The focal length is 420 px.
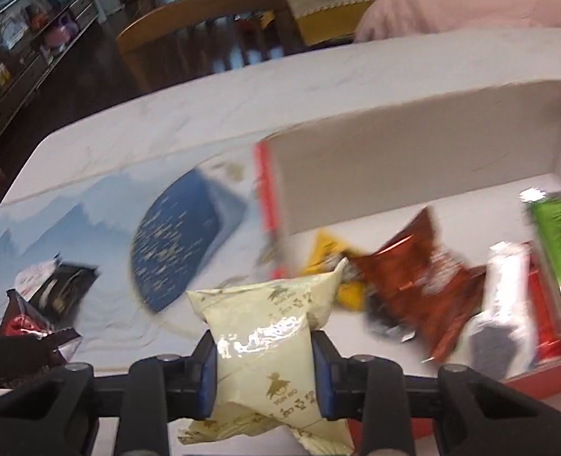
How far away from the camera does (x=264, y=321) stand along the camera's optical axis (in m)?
0.134

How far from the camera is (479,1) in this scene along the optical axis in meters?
0.649

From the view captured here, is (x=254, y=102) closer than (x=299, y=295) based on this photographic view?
No

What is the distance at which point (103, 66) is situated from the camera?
2969 millimetres

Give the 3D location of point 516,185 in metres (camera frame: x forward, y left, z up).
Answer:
(0.359, -0.226, 0.042)

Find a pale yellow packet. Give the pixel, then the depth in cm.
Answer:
(267, 349), 12.8 cm

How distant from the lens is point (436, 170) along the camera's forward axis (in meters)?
0.348

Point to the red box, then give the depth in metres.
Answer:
(422, 128), 0.319 metres

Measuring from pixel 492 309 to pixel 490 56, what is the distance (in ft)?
1.389

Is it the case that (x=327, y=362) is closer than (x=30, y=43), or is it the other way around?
(x=327, y=362)

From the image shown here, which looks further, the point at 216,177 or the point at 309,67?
the point at 309,67

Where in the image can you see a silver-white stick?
(501, 304)

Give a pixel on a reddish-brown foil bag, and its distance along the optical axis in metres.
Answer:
[422, 287], 0.268 metres

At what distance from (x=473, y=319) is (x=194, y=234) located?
276 millimetres

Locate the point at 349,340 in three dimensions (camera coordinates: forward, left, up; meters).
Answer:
(0.306, -0.052, -0.084)

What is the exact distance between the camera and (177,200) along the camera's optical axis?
1.516 ft

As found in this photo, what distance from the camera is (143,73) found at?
1.020 meters

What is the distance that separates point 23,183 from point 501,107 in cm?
67.1

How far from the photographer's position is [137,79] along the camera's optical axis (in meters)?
1.026

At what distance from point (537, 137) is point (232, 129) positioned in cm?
36.0

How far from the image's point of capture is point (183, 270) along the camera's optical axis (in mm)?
394
